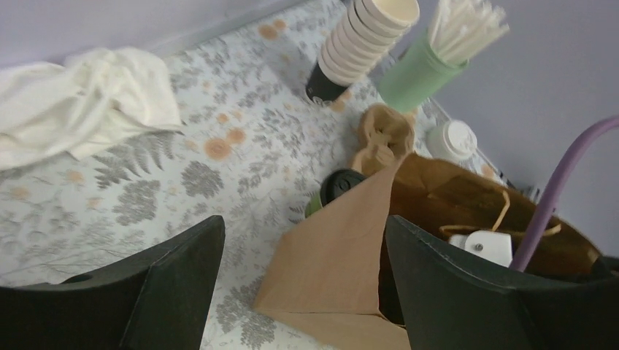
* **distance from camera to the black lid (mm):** 430
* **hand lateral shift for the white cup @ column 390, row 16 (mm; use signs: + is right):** 105
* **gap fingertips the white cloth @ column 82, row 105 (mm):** 396
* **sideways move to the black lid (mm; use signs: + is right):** 48
